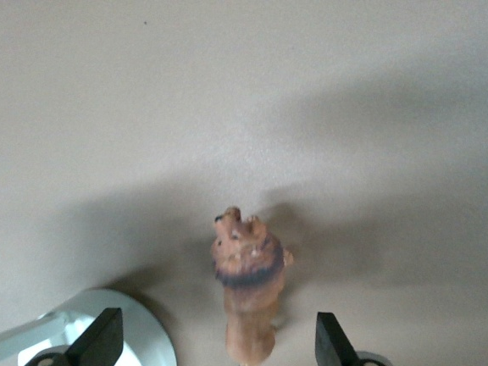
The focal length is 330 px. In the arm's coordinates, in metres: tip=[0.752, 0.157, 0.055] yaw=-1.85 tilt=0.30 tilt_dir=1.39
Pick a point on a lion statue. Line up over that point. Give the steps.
Lion statue: pixel (248, 299)
Where the gripper would land: (225, 324)
Gap right in the image ≈ 0.016 m
Gap up in the image ≈ 0.019 m
Image right, in the arm's axes = (cos(yaw), sin(yaw)) = (cos(-1.85), sin(-1.85)) = (-0.276, -0.961)
Image up, in the arm's axes = (-sin(yaw), cos(yaw)) = (0.961, -0.276)
Move = gap right * image right + gap up * image up = 0.016 * (-0.276, -0.961) + 0.019 * (0.961, -0.276) = (0.014, -0.021) m
Target = tip + move = (0.752, 0.157) + (0.014, -0.021) = (0.766, 0.136) m
Length of the move = sqrt(0.014^2 + (-0.021)^2) = 0.025 m
Already lined up (within 0.02 m)? 0.025 >= 0.02, so no
